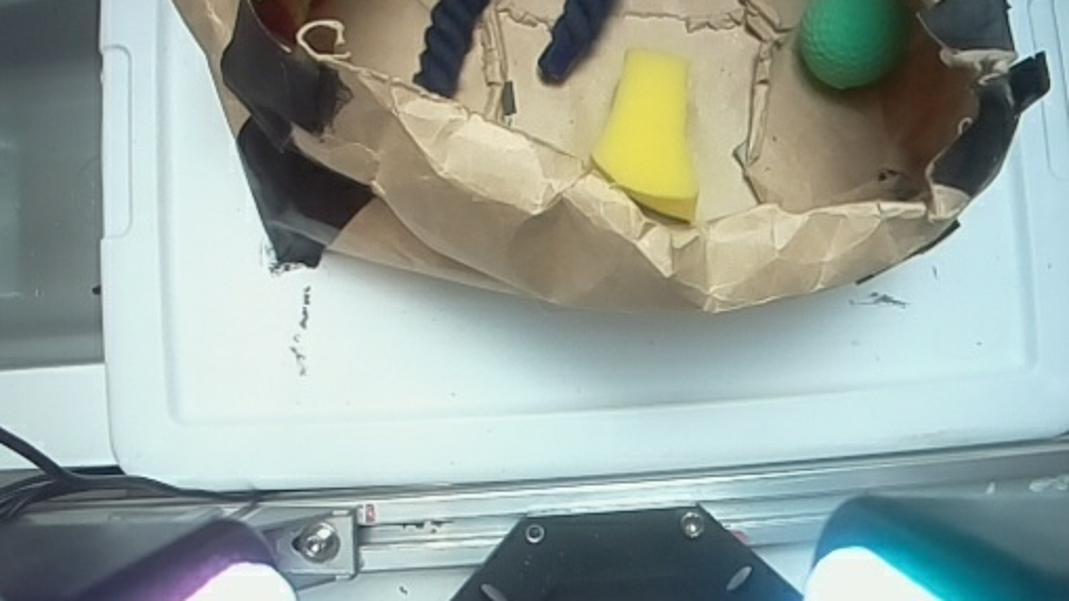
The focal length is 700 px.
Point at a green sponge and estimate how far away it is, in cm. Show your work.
Pixel: (851, 34)
Edges: (799, 34), (906, 34)
Size in pixels = 906 - 799 = 107 px
Actual size ≈ 3.9 cm
Distance = focal length * actual size / size in pixels = 700 * 3.9 / 107 = 25.5 cm
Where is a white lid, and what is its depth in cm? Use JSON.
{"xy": [523, 372], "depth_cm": 27.8}
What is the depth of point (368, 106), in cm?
18.3
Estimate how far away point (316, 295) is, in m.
0.280
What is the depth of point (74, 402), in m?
0.281
